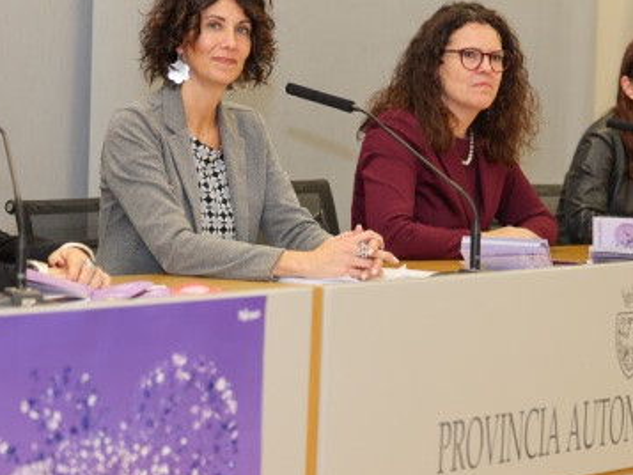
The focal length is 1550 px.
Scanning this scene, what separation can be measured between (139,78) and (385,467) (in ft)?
7.59

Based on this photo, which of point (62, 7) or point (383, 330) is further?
point (62, 7)

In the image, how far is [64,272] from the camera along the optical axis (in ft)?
9.40

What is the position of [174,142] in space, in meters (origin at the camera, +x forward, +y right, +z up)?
(3.36, -0.30, 0.20)

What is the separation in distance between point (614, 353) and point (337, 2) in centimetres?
243

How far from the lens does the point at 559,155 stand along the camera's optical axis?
568 centimetres

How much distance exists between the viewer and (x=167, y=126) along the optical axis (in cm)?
337

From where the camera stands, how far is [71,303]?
2.21 meters

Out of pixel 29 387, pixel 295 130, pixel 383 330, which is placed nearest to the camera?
pixel 29 387

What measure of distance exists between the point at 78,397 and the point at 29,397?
8cm

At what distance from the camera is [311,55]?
196 inches

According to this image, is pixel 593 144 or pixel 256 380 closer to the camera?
pixel 256 380

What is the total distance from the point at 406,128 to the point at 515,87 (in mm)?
333

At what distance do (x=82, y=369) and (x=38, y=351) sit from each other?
0.25ft

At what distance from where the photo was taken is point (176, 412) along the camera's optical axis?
228 centimetres

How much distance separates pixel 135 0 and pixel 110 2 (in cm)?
7

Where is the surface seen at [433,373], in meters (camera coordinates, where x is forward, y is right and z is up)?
(2.57, 0.19, -0.22)

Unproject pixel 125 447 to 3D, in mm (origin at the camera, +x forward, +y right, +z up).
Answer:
(2240, -272, -299)

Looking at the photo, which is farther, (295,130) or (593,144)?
(295,130)

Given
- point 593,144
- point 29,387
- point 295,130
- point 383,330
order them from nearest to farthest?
point 29,387 < point 383,330 < point 593,144 < point 295,130

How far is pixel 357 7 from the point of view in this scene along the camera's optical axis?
506 cm

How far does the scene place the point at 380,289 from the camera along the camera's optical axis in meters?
2.50

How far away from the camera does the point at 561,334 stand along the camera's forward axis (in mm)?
2759
